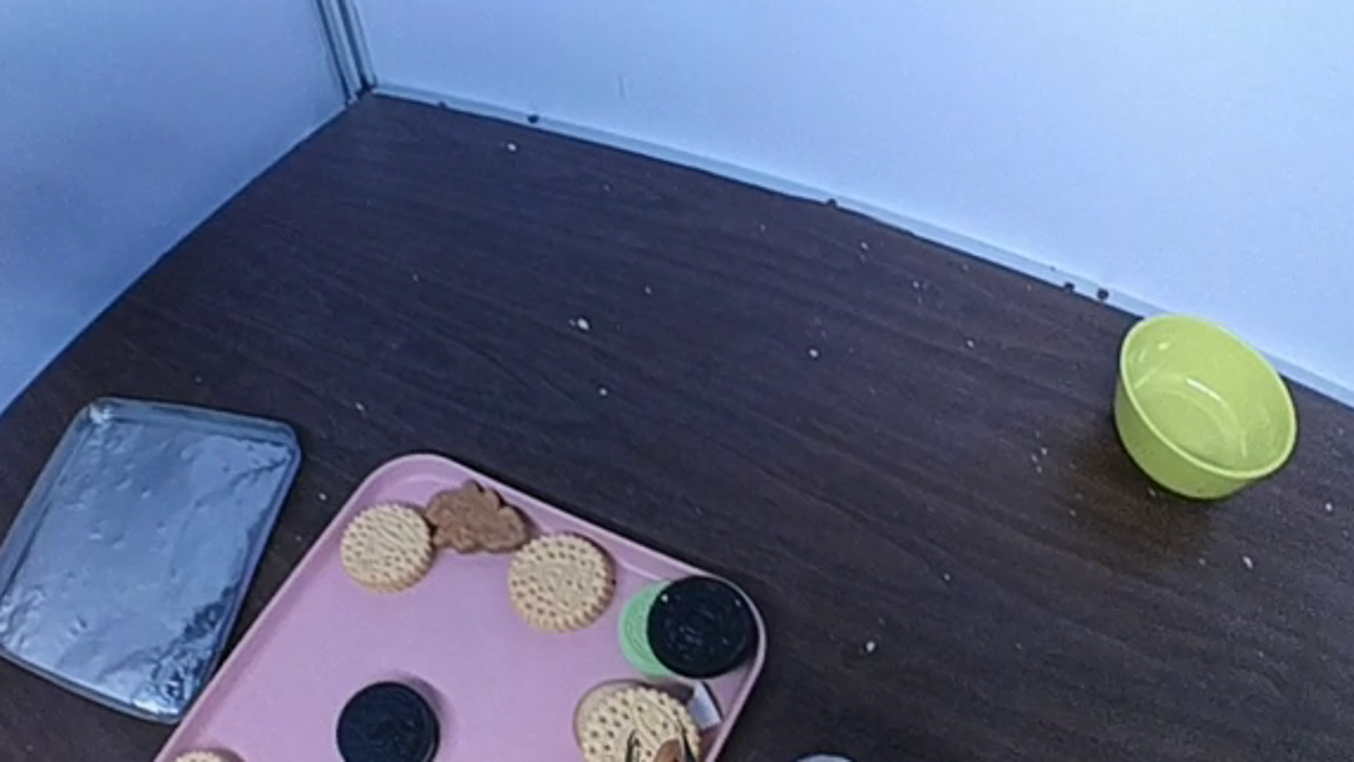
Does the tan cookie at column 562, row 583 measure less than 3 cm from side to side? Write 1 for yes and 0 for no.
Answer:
0
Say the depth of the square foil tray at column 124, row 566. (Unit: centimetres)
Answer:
38.3
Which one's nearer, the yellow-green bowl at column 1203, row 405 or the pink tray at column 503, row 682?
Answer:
pink tray
